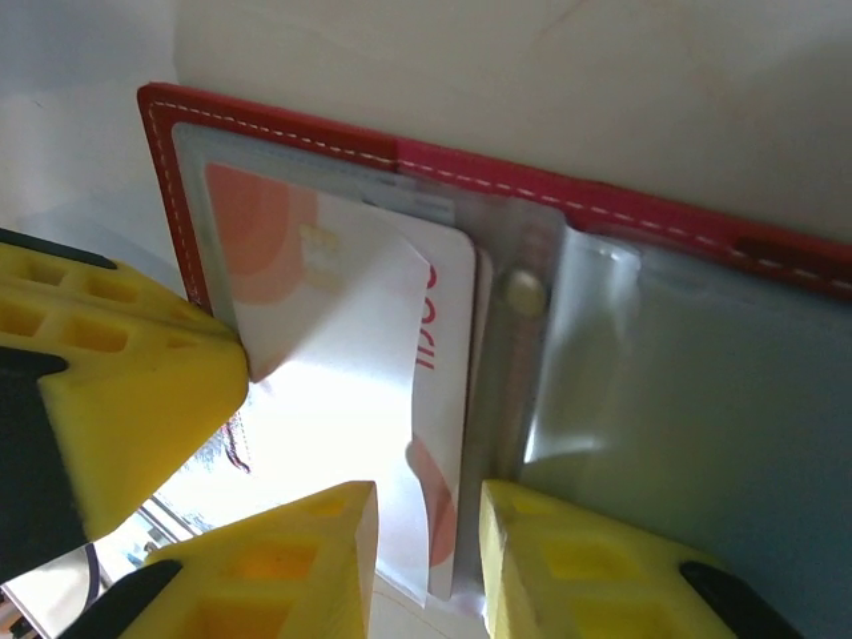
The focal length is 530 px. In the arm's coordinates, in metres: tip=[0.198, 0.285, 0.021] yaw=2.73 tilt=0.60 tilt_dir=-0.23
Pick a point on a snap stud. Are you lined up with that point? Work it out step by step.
Snap stud: at (521, 290)
Where the gripper would land, going straight down: (448, 484)
Error right in the picture ≈ 0.009 m
Error up in the picture ≈ 0.043 m
Picture right, in the arm's axes = (cos(yaw), sin(yaw)) = (cos(2.73), sin(2.73)) = (-0.916, 0.400)
Picture up, in the arm's axes = (-sin(yaw), cos(yaw)) = (-0.400, -0.916)
Move = error right · picture right + error up · picture up = 0.009 · (-0.916, 0.400) + 0.043 · (-0.400, -0.916) = (-0.025, -0.036) m
Goal = tip + move = (0.198, 0.285) + (-0.025, -0.036) = (0.173, 0.249) m
Length of the move = √((-0.025)² + (-0.036)²) = 0.044 m
Lined up (within 0.02 m)? 0.044 ≥ 0.02, so no
